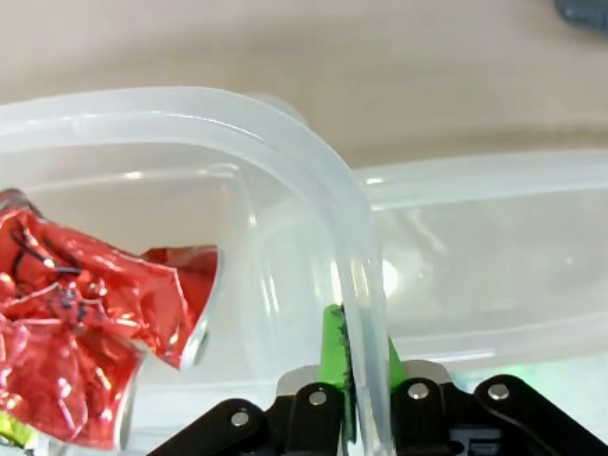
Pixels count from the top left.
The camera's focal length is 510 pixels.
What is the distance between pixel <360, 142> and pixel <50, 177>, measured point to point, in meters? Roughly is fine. As the crow flies, pixel <360, 142> to pixel <50, 177> is 0.20 m.
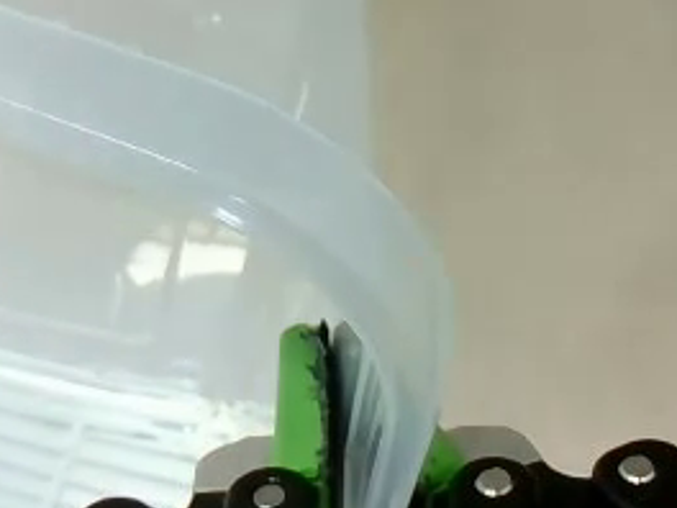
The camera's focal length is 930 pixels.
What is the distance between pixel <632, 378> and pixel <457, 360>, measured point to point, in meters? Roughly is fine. As the crow flies, pixel <632, 378> to pixel <457, 360> is 0.08 m.
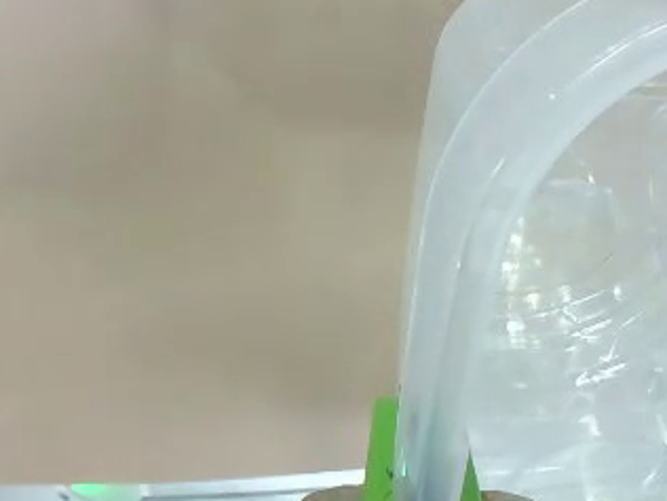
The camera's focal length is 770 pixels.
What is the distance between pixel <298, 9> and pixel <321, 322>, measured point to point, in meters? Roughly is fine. As the crow flies, pixel <298, 9> to pixel <321, 322> is 0.15 m.
